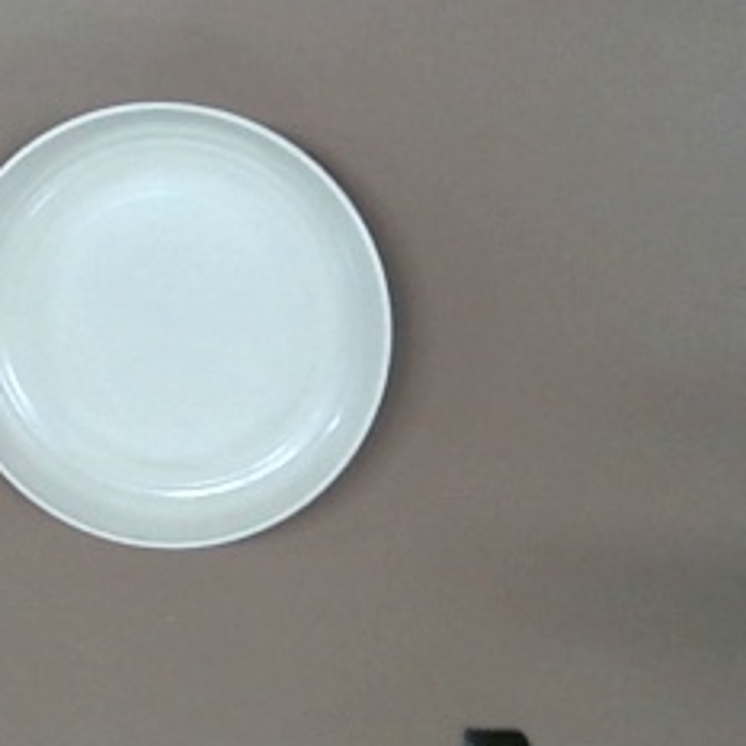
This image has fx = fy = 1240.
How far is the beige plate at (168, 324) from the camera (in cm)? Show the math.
True size ≈ 20.1 cm
Edges: (166, 104), (166, 549)
Size in pixels = 549 − 104 = 445 px
Depth = focal length × true size ÷ size in pixels = 1240 × 20.1 ÷ 445 = 56.0 cm
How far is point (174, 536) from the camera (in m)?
0.57
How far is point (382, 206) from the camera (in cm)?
54.0
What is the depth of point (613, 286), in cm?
53.1
